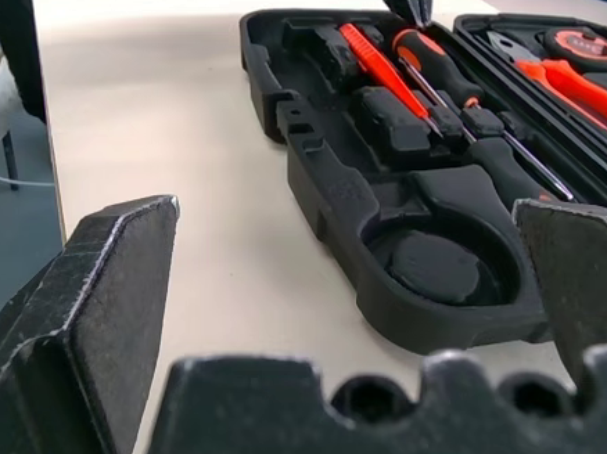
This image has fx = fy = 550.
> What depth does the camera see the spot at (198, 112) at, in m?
approximately 0.28 m
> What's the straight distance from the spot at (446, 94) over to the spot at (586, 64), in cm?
approximately 11 cm
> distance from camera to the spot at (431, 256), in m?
approximately 0.20 m
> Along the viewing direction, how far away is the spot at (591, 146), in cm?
approximately 25 cm
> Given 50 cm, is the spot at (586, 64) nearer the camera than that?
yep
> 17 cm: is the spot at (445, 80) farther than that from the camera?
yep
